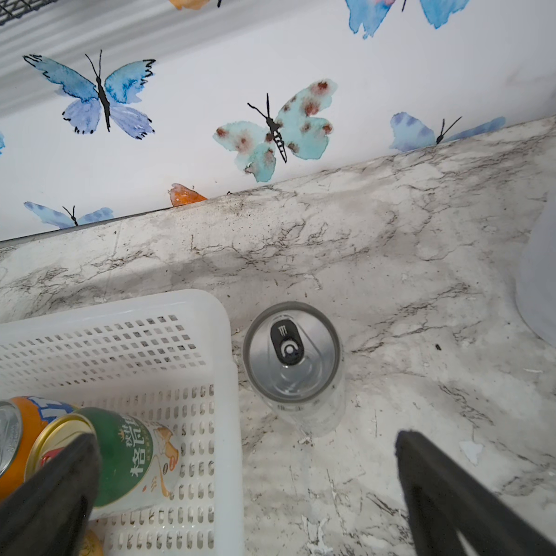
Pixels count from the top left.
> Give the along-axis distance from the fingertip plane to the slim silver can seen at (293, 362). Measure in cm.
6.8 centimetres
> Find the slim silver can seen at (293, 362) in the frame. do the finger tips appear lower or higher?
lower
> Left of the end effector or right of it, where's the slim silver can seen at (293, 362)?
right
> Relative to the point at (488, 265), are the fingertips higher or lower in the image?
lower
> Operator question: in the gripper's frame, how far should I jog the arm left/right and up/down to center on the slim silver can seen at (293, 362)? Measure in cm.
2.8 centimetres right, 2.5 centimetres down
